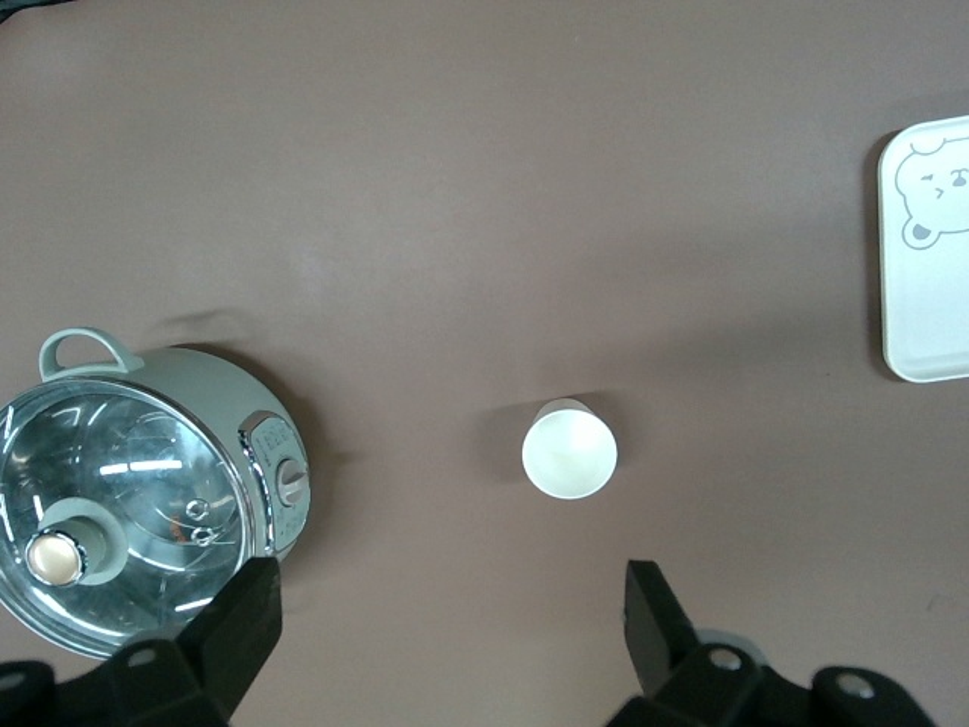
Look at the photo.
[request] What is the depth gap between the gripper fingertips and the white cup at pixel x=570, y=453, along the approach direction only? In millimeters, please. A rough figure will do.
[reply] 314
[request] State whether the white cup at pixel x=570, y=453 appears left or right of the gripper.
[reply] right
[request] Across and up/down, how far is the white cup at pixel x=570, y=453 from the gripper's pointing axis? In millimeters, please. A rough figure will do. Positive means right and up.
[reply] [76, -33]
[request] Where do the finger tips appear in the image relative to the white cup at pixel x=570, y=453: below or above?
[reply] below
